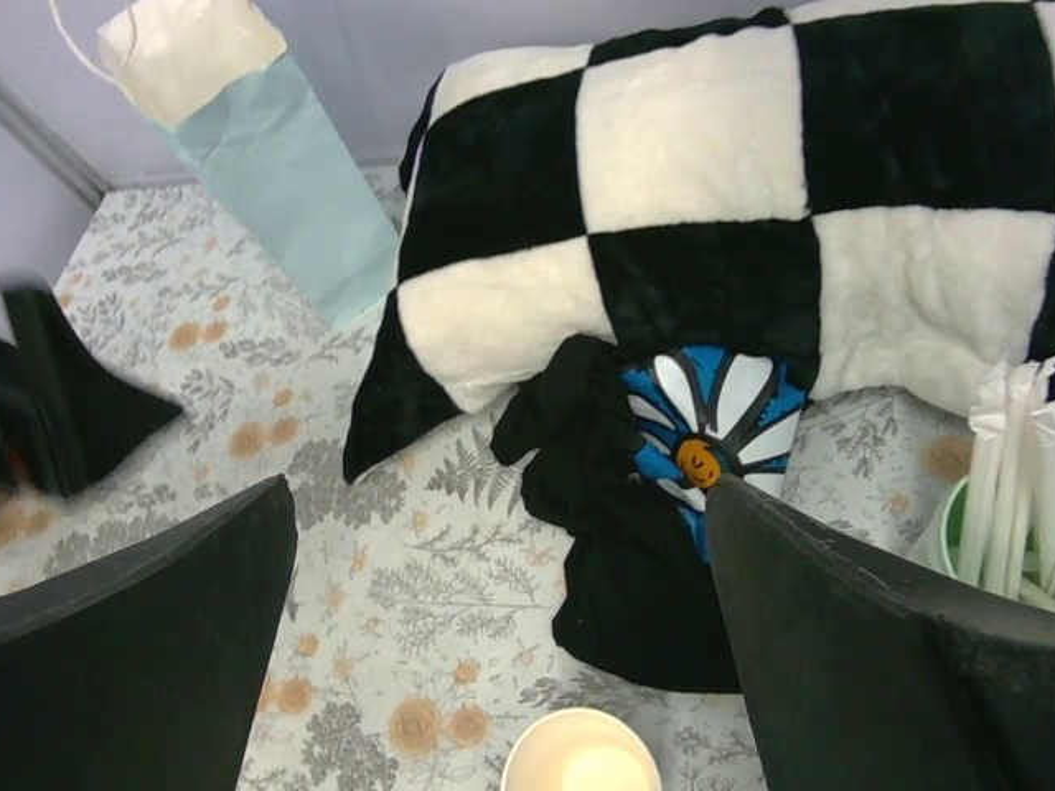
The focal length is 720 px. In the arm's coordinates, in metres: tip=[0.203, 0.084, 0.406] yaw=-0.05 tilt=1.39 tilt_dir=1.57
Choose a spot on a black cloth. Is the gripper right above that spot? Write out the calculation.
Black cloth: at (638, 622)
Spot straight below the gripper: (661, 708)
Offset right in the image ≈ -0.007 m
Offset up in the image ≈ 0.052 m
Image right, in the arm's axes = (cos(yaw), sin(yaw)) = (cos(-0.05), sin(-0.05)) = (0.999, -0.050)
Image up, in the arm's axes = (-sin(yaw), cos(yaw)) = (0.050, 0.999)
Move = offset right * image right + offset up * image up = -0.007 * (0.999, -0.050) + 0.052 * (0.050, 0.999) = (-0.004, 0.052) m
New position = tip + move = (0.203, 0.084) + (-0.004, 0.052) = (0.199, 0.136) m
Length of the move = sqrt((-0.004)^2 + 0.052^2) = 0.052 m
Lined up (within 0.02 m)? 0.052 >= 0.02, so no
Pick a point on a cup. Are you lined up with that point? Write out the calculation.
Cup: at (576, 753)
Spot straight below the gripper: (661, 708)
Offset right in the image ≈ -0.043 m
Offset up in the image ≈ -0.033 m
Image right, in the arm's axes = (cos(yaw), sin(yaw)) = (cos(-0.05), sin(-0.05)) = (0.999, -0.050)
Image up, in the arm's axes = (-sin(yaw), cos(yaw)) = (0.050, 0.999)
Move = offset right * image right + offset up * image up = -0.043 * (0.999, -0.050) + (-0.033) * (0.050, 0.999) = (-0.045, -0.031) m
New position = tip + move = (0.203, 0.084) + (-0.045, -0.031) = (0.158, 0.053) m
Length of the move = sqrt((-0.045)^2 + (-0.031)^2) = 0.055 m
Lined up (within 0.02 m)? 0.055 >= 0.02, so no
